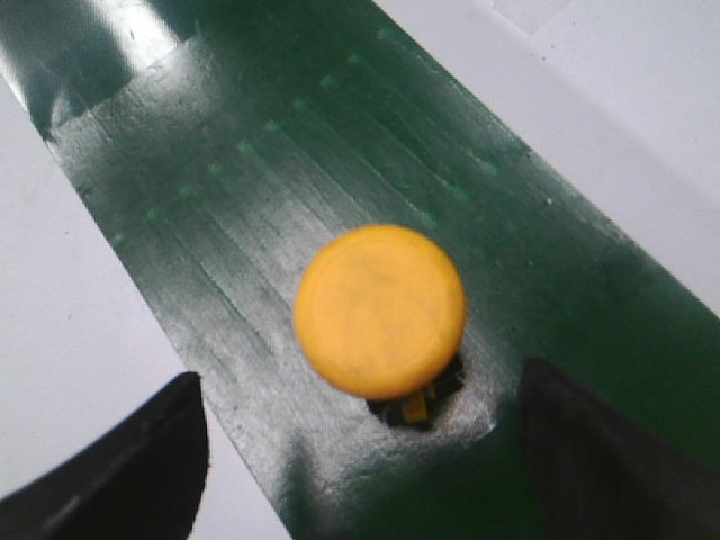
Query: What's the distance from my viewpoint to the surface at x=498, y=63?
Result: 303 millimetres
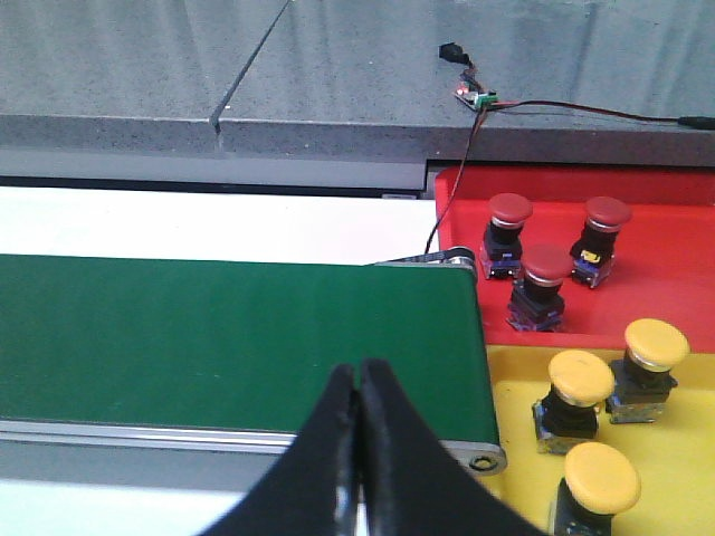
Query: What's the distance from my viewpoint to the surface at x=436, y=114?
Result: 570 millimetres
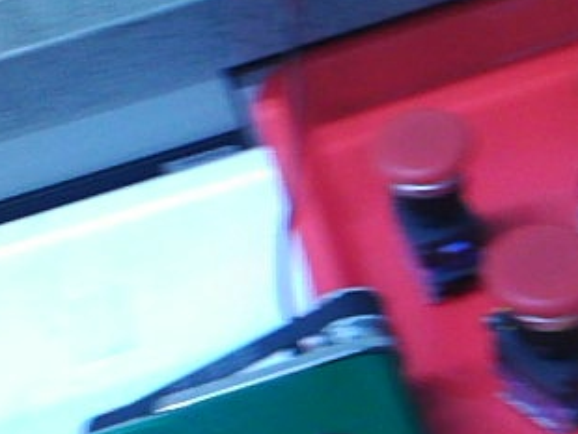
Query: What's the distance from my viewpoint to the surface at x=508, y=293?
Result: 282 millimetres
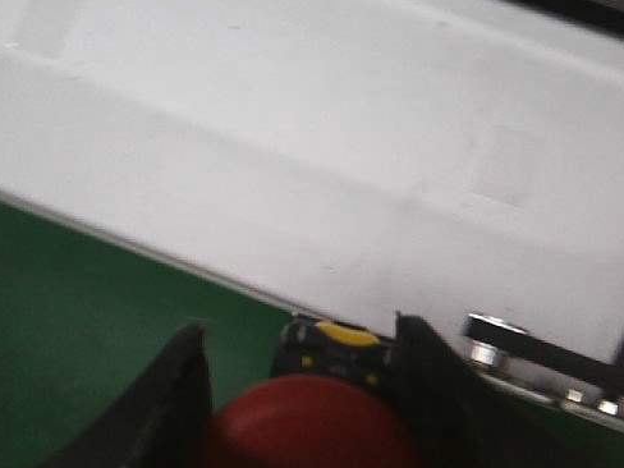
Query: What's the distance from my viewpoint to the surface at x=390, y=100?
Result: 339 millimetres
